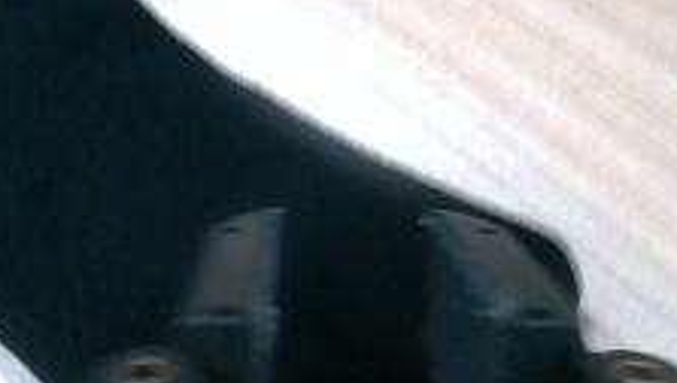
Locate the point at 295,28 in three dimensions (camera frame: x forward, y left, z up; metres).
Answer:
(0.177, 0.012, 0.043)

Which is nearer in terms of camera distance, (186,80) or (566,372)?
(566,372)

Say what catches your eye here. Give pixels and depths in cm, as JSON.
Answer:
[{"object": "sock", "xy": [22, 165], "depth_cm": 14.1}]

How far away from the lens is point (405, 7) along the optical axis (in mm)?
183

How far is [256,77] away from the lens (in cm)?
16.9

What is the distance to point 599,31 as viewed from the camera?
0.601 feet

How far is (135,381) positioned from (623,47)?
0.16 metres

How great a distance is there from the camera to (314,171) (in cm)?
14.8

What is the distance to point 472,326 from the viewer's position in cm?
8.4

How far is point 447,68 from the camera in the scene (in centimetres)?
17.4

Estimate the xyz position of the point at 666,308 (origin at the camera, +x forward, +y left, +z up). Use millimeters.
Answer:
(146, -70, -25)

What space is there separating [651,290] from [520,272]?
7.6cm

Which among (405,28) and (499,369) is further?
(405,28)

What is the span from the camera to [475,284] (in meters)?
0.09

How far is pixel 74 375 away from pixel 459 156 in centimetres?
9.9

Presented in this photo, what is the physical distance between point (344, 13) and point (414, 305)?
88 mm

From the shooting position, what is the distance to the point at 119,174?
143mm
